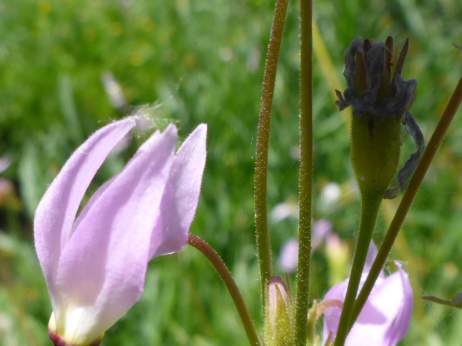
(1) how long is the developing seed capsule at [379, 115]
(in meters)
Solution: 0.013 m
(2) length the pink petal at [111, 245] please
(in meters)
Solution: 0.019 m
(3) What's the minimum gripper opening that fits around the developing seed capsule at [379, 115]? (in meters)
Solution: 0.006 m
(4) Judging by the image, how wide do you think the pink petal at [111, 245] is? (in meters)
Solution: 0.007 m
